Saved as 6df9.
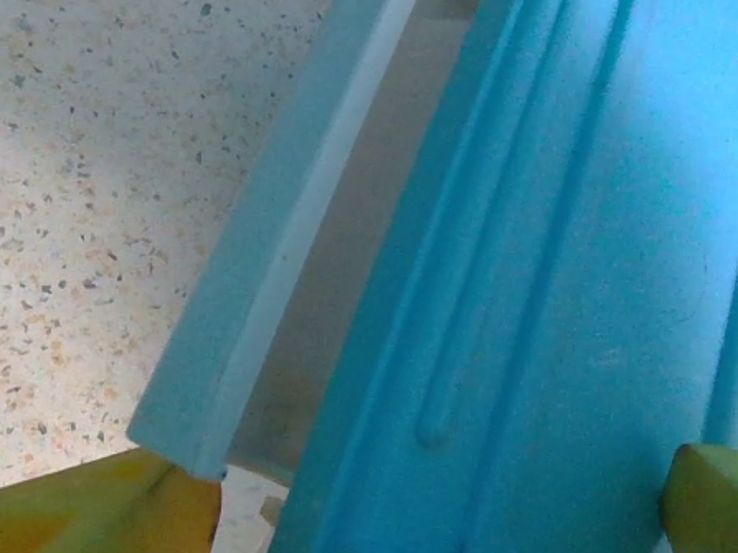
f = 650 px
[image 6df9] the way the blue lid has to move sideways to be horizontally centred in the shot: left.
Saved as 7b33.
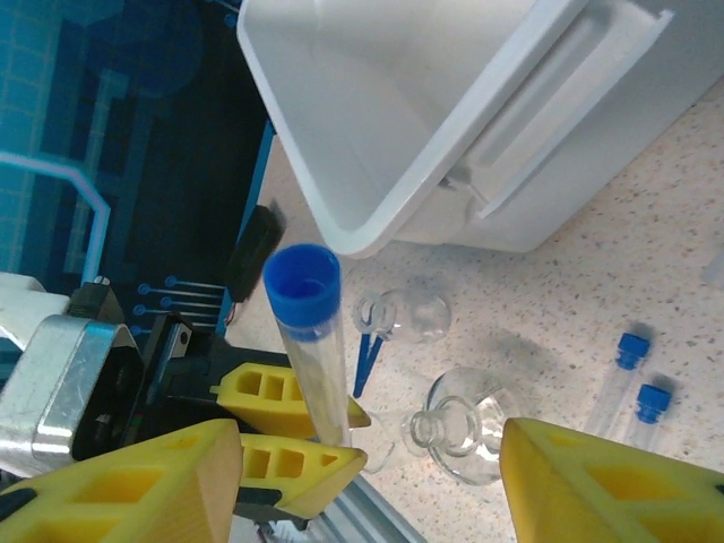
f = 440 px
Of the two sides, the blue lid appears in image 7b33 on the right.
